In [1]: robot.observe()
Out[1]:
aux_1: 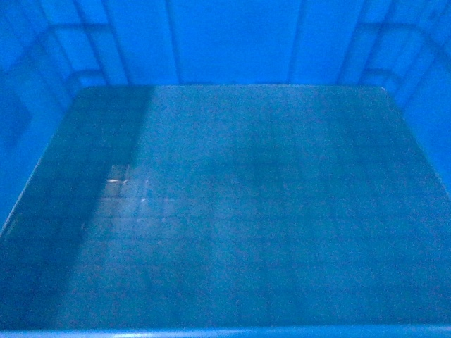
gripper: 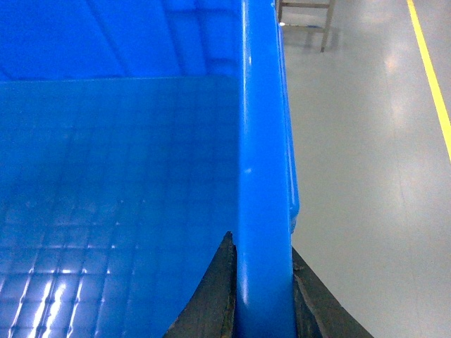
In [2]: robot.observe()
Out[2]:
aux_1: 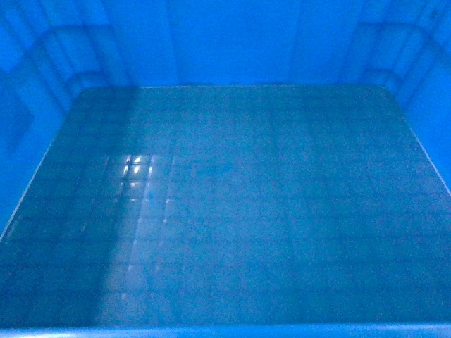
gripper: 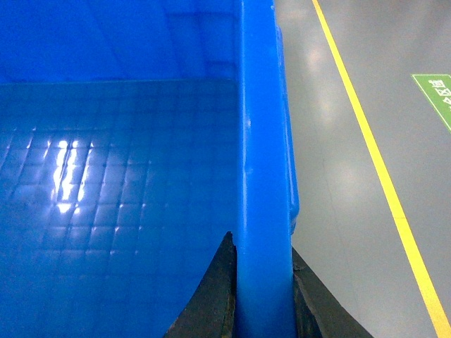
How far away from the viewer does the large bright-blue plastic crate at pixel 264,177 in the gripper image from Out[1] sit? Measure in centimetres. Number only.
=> 9.0
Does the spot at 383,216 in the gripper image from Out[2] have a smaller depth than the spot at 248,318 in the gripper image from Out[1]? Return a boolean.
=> False
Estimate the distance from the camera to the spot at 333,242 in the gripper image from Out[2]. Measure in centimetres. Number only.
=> 115.0
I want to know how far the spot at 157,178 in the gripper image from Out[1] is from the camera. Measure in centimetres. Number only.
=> 26.5
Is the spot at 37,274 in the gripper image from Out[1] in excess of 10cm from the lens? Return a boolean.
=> True
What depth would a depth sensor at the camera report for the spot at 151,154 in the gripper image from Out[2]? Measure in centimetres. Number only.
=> 27.6
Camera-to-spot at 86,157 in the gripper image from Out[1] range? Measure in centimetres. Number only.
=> 27.9
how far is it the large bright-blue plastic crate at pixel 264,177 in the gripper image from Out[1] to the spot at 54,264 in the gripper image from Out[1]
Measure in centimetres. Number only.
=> 23.2
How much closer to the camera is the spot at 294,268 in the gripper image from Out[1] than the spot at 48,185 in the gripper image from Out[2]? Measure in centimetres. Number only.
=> 19.0
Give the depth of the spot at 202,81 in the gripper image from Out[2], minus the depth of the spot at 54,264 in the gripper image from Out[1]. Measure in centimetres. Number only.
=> 7.2
